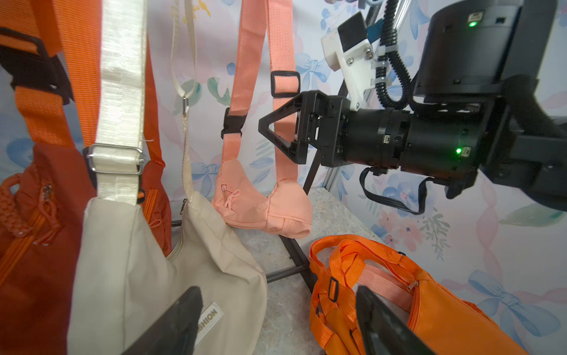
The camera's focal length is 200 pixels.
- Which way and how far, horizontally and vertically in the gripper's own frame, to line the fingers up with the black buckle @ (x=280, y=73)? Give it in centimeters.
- 0.2 centimeters to the right, then 8.8 centimeters up
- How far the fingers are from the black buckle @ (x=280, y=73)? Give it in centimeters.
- 23.3 centimeters
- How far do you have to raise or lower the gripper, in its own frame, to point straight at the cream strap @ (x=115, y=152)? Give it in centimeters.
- 3.3 centimeters up
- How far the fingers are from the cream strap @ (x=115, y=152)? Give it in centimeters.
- 17.2 centimeters
